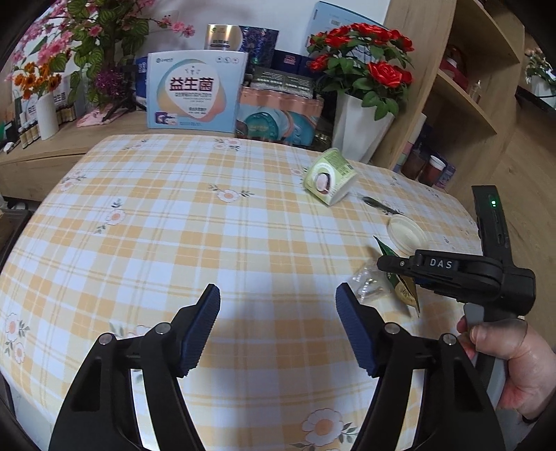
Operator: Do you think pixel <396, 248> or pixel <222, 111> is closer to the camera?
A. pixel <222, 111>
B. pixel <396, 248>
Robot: B
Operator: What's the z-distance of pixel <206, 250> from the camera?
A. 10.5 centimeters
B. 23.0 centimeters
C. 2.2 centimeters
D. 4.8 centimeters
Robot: B
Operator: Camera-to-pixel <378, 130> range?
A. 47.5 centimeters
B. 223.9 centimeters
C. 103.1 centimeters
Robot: A
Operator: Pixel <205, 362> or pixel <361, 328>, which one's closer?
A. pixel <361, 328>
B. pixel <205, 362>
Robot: A
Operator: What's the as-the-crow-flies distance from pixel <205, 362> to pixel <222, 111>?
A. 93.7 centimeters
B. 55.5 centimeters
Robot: B
